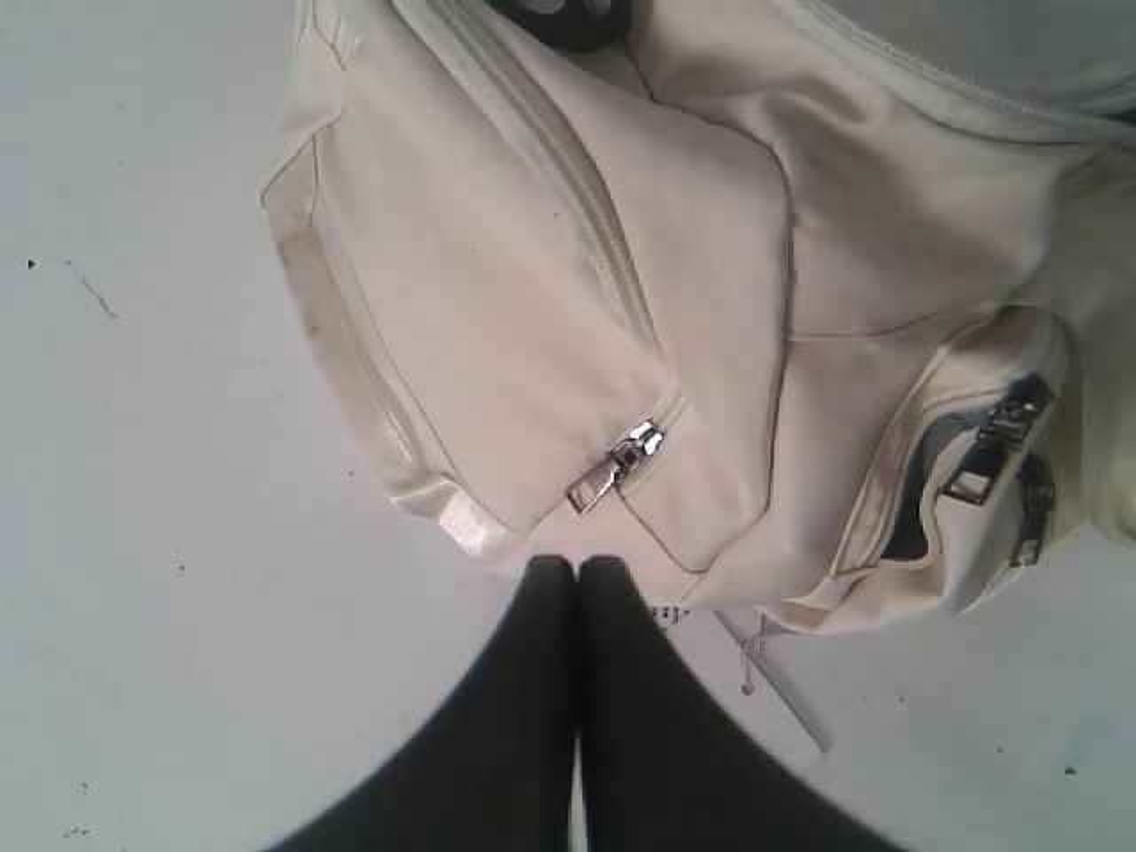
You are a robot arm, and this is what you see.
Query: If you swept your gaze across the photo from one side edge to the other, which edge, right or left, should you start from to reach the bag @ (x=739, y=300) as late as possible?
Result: Left.
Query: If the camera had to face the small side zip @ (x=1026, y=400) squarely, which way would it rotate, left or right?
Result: Right.
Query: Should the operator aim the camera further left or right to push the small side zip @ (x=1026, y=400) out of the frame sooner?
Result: Left.
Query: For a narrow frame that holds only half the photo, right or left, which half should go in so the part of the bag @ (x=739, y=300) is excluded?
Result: Left.
